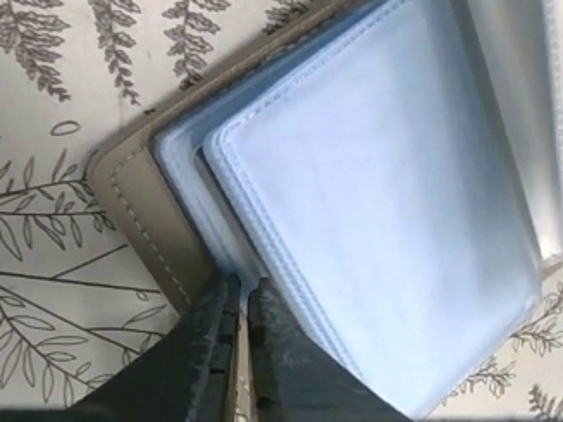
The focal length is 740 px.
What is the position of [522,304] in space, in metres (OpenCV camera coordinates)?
(0.059, 0.023, 0.185)

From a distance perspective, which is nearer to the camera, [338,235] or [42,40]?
[42,40]

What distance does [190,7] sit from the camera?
0.132 metres

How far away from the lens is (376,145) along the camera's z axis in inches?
5.95

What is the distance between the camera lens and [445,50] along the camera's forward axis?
15.3cm

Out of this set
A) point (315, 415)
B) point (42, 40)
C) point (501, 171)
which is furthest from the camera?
point (501, 171)

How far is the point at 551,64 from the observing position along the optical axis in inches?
5.21

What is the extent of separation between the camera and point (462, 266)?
0.172m

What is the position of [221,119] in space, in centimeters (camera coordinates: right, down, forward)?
(-1.1, -1.7, 13.4)

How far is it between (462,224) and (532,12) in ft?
0.163

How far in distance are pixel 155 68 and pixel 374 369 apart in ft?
0.273

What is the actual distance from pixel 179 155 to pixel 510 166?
0.079 metres

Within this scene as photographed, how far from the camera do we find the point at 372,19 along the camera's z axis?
0.142m

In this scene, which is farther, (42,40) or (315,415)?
(42,40)

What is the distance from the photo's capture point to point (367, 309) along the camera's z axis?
0.531 feet

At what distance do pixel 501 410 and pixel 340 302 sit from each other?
0.306ft

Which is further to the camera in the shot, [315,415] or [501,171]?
[501,171]

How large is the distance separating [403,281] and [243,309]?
0.131 ft

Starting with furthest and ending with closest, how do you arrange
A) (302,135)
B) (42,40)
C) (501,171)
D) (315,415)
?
(501,171), (302,135), (42,40), (315,415)

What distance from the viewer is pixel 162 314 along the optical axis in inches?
5.95

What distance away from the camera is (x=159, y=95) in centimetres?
13.5

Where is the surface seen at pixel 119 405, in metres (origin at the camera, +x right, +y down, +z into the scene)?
(-0.018, 0.021, 0.081)

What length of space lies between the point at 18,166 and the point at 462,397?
0.142m
